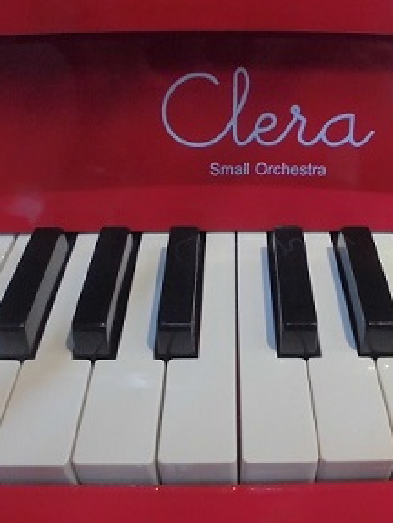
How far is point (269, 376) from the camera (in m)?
0.192
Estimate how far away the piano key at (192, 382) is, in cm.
19.8
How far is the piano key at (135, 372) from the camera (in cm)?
19.7
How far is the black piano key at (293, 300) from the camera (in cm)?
20.3
